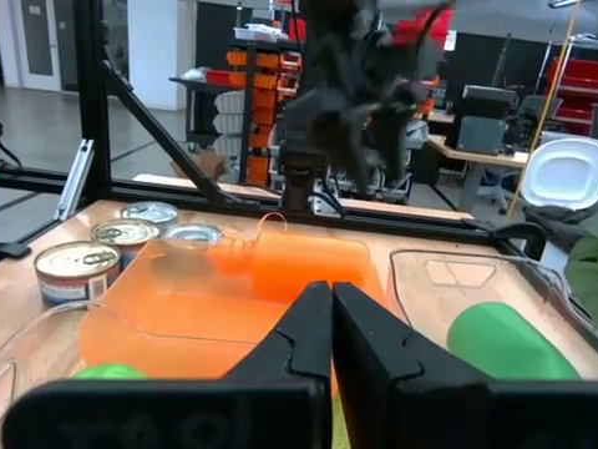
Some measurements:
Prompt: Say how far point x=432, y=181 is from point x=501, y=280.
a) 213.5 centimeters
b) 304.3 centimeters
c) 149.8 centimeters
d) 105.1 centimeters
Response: b

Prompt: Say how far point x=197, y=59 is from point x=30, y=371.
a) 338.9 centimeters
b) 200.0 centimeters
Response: a

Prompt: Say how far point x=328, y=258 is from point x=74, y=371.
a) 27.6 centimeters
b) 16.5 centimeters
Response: a

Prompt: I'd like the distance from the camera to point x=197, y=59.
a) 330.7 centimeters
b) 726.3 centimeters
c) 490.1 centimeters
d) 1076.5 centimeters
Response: a

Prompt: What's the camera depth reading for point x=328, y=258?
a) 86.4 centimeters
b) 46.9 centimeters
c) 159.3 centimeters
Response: b

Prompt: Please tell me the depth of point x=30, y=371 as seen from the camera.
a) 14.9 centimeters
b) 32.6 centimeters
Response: b

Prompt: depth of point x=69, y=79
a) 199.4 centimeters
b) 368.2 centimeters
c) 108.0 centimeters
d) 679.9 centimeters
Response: b

